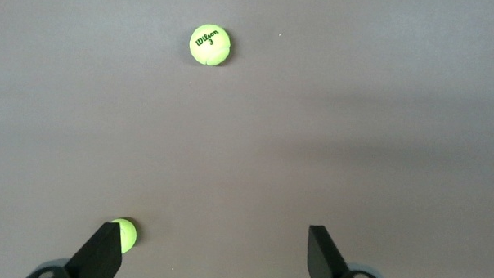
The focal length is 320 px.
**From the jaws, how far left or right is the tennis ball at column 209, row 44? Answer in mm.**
Probably 31 mm left.

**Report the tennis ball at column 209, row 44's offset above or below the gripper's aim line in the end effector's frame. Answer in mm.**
The gripper should go 160 mm up.

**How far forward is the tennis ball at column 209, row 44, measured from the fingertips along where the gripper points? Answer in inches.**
14.5 in more.

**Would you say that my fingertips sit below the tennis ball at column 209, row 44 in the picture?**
Yes.

